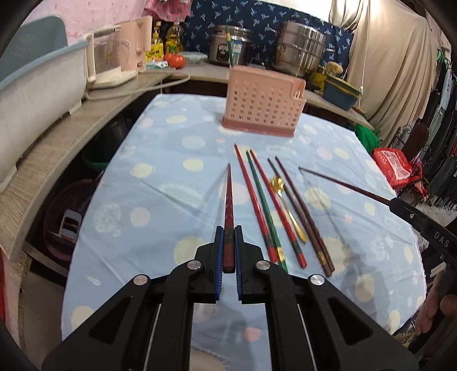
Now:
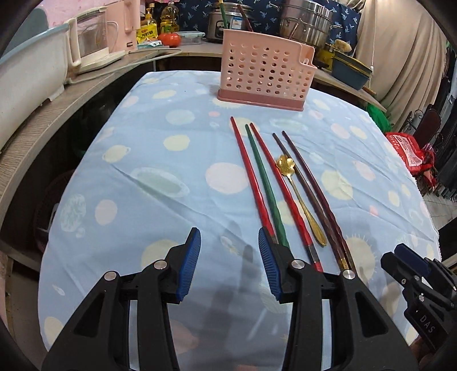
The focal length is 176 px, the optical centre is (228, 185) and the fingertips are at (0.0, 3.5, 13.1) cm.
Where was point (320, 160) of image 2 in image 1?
[304, 180]
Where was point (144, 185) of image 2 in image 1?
[171, 197]
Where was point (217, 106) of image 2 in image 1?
[222, 133]
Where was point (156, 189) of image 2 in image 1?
[181, 200]
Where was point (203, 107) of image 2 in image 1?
[211, 133]
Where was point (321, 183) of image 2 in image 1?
[305, 197]
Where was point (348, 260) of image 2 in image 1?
[325, 254]
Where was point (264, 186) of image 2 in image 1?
[261, 199]
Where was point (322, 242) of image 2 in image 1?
[304, 240]
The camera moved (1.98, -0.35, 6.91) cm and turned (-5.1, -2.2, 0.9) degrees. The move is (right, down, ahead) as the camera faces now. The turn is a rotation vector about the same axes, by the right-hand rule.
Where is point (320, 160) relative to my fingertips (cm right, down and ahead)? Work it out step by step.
Match in image 1: (304, 180)
Lens distortion: too large to triangulate
Depth by eye ≈ 23.6 cm
Right of the camera ≈ 13.7 cm
Down from the camera ≈ -3.7 cm
Offset = (right, down, depth) − fingertips = (13.7, -3.7, 23.6) − (0.0, 3.5, 13.1) = (13.7, -7.2, 10.5) cm
Between the fingers? no
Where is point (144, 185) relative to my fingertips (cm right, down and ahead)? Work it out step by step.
Match in image 1: (171, 197)
Lens distortion: too large to triangulate
Depth by eye ≈ 17.8 cm
Right of the camera ≈ -9.3 cm
Down from the camera ≈ 0.0 cm
Offset = (right, down, depth) − fingertips = (-9.3, 0.0, 17.8) − (0.0, 3.5, 13.1) = (-9.3, -3.5, 4.7) cm
Between the fingers? no
